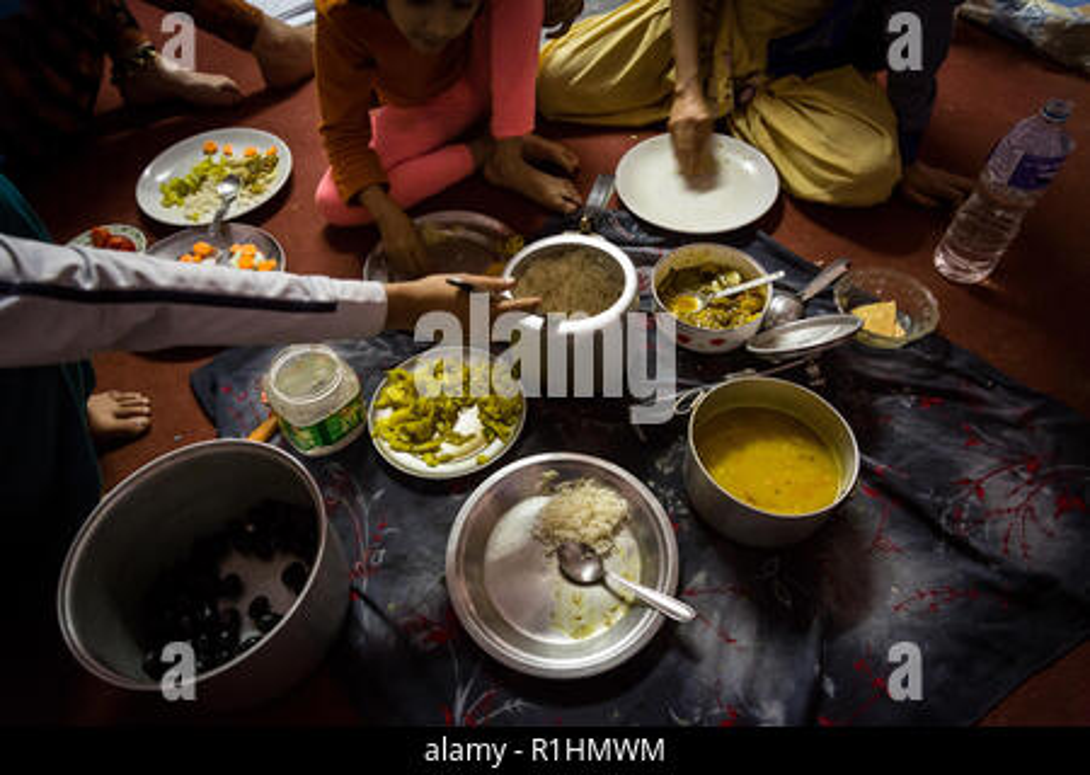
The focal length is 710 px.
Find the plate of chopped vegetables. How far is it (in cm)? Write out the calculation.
Location: (446, 412)
Edge pixels: (371, 432), (521, 393)
Size in pixels = √((521 - 371)² + (432 - 393)²) = 155 px
Real size ≈ 19.8 cm
Depth = focal length · real size / size in pixels = 710 · 19.8 / 155 = 90.7 cm
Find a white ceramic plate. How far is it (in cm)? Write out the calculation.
Location: (691, 204)
Edge pixels: (618, 185), (778, 190)
Size in pixels = √((778 - 618)² + (190 - 185)²) = 160 px
Real size ≈ 26.2 cm
Depth = focal length · real size / size in pixels = 710 · 26.2 / 160 = 116.3 cm
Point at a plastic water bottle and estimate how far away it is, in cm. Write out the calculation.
Location: (1006, 194)
Edge pixels: (950, 279), (1064, 100)
Size in pixels = √((1064 - 950)² + (279 - 100)²) = 212 px
Real size ≈ 30.2 cm
Depth = focal length · real size / size in pixels = 710 · 30.2 / 212 = 101.1 cm
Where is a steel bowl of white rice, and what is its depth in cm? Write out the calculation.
Location: (534, 580)
Edge pixels: (480, 645), (638, 480)
Size in pixels = √((638 - 480)² + (645 - 480)²) = 228 px
Real size ≈ 25.3 cm
Depth = focal length · real size / size in pixels = 710 · 25.3 / 228 = 78.8 cm
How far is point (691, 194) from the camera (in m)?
1.155
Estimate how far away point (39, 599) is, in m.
0.823
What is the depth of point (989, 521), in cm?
82.6
